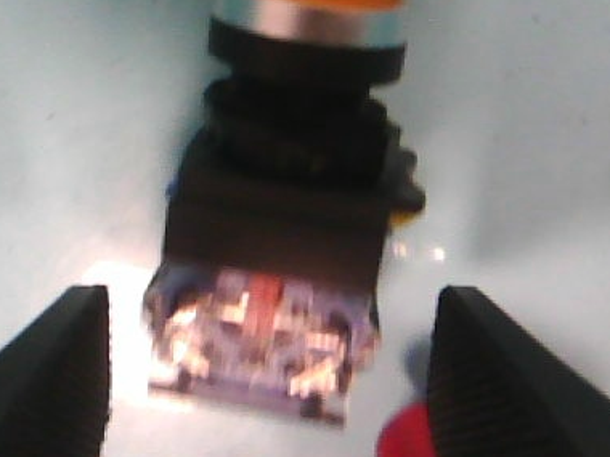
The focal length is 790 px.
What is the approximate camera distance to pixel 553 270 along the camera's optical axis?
16.3 cm

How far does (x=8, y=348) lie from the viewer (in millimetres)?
92

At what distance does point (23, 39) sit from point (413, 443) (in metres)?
0.104

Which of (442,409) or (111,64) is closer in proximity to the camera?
(442,409)

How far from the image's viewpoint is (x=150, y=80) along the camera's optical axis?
0.152 meters

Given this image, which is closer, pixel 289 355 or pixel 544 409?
pixel 544 409

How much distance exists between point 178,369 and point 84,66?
2.42 inches

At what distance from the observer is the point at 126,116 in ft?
0.508

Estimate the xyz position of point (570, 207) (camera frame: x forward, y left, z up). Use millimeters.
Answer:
(158, -52, 4)

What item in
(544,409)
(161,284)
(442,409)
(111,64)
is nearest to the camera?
(544,409)

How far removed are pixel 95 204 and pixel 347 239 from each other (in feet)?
0.209

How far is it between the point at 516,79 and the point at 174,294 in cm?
7.5

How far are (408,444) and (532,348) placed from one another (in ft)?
0.171

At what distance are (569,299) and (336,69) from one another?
78mm

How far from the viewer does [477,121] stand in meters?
0.152

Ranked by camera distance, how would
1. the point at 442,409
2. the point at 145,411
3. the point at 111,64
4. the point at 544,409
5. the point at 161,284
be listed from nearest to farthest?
the point at 544,409
the point at 442,409
the point at 161,284
the point at 111,64
the point at 145,411

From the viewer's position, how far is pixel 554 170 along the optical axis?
15.5cm

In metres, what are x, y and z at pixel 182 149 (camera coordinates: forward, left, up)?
(0.157, 0.025, 0.016)

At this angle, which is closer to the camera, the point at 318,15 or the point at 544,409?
the point at 544,409

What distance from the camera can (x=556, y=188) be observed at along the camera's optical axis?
0.157 meters

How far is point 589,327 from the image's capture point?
16.7 cm

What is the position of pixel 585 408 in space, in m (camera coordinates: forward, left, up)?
(0.085, -0.029, -0.018)

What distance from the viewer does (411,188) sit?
14.4cm
